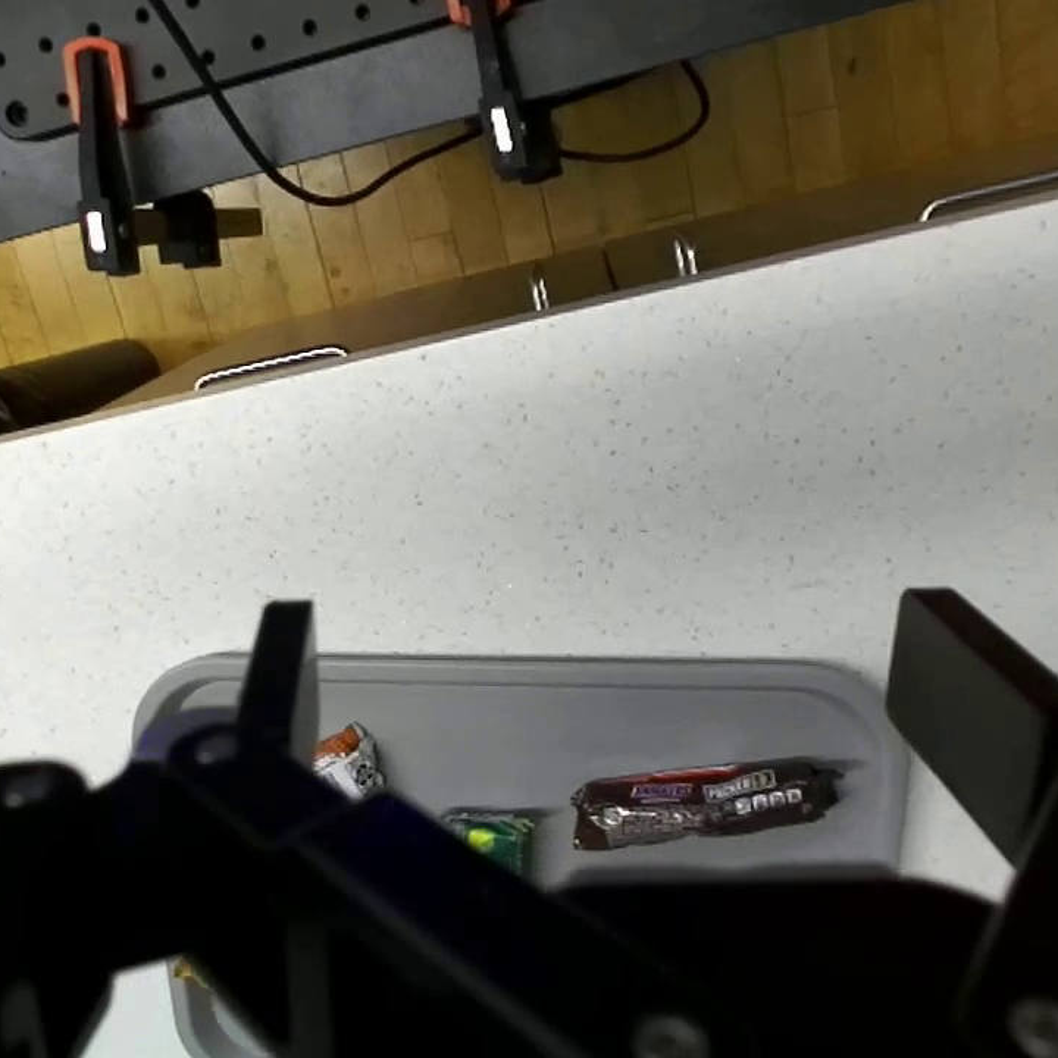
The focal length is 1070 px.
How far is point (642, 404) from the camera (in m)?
0.524
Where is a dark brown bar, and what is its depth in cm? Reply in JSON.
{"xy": [701, 803], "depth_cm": 55.5}
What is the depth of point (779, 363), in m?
0.508
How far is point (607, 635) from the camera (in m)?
0.565
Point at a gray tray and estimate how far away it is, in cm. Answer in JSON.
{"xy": [482, 719], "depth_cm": 58.8}
